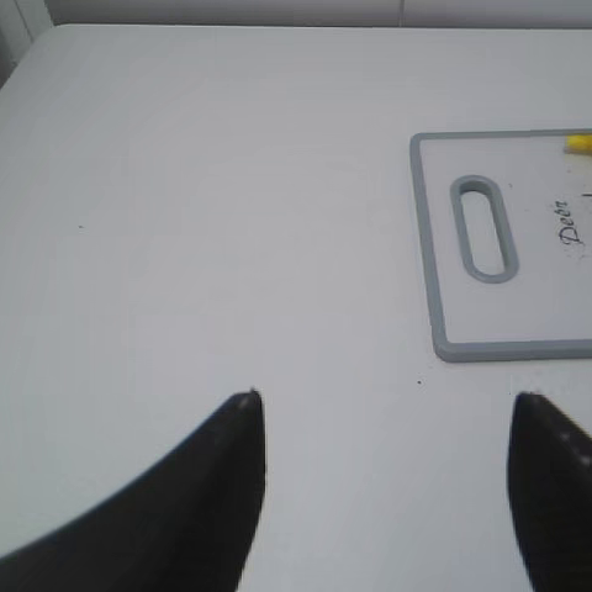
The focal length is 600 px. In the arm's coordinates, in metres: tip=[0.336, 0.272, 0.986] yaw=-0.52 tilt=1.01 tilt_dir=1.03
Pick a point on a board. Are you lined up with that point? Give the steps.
Board: at (437, 284)
Going straight down, the gripper lands: below the picture
Gap right in the picture ≈ 0.046 m
Gap up in the picture ≈ 0.211 m
Picture right, in the arm's axes = (cos(yaw), sin(yaw)) = (cos(-0.52), sin(-0.52)) = (0.868, -0.497)
Picture up, in the arm's axes = (-sin(yaw), cos(yaw)) = (0.497, 0.868)
Move = gap right × picture right + gap up × picture up = 0.046 × (0.868, -0.497) + 0.211 × (0.497, 0.868) = (0.145, 0.160) m
Target = tip + move = (0.336, 0.272) + (0.145, 0.160) = (0.481, 0.432) m
Length of the move = √(0.145² + 0.160²) = 0.216 m
Lined up (within 0.02 m)? 0.216 ≥ 0.02, so no
